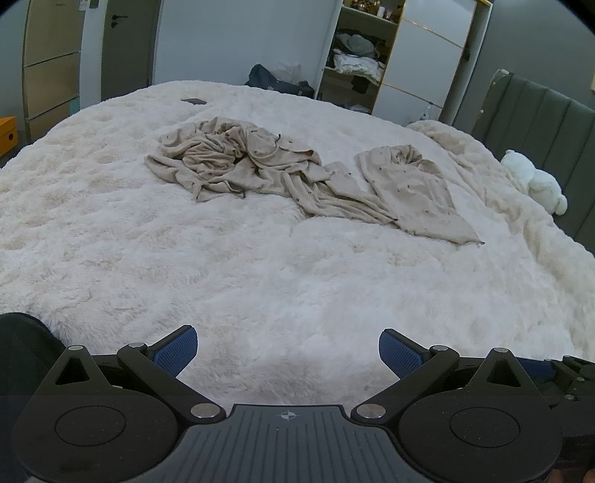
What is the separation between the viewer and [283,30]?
1.563 metres

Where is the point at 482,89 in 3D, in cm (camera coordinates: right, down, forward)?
(126.0, -110.8, 119.1)

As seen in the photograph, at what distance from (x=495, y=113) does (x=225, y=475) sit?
70.04 inches

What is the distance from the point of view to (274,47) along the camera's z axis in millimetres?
1670

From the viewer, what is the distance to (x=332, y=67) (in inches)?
63.34

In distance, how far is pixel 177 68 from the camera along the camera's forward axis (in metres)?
1.826

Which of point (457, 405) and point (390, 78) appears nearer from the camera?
point (457, 405)

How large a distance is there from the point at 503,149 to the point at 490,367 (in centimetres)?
157.2

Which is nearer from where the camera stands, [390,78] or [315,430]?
[315,430]

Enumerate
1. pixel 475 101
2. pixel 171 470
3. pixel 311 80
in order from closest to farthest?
pixel 171 470, pixel 475 101, pixel 311 80

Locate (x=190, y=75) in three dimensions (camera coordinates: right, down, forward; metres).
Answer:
(-0.848, -1.586, 1.877)

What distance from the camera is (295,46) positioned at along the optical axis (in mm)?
1639

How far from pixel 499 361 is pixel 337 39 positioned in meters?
2.180

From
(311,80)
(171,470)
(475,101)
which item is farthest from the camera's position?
(311,80)

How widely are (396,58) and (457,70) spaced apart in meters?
0.479

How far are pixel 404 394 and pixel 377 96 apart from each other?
203.7 cm

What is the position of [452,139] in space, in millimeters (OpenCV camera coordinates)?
(743, -546, 1007)

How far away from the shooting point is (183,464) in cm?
3.9

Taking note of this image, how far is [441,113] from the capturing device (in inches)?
63.53

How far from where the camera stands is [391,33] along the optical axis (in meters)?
1.363

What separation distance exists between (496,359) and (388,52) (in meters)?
2.109

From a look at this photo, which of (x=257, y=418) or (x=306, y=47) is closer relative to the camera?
(x=257, y=418)

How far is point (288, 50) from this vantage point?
65.83 inches
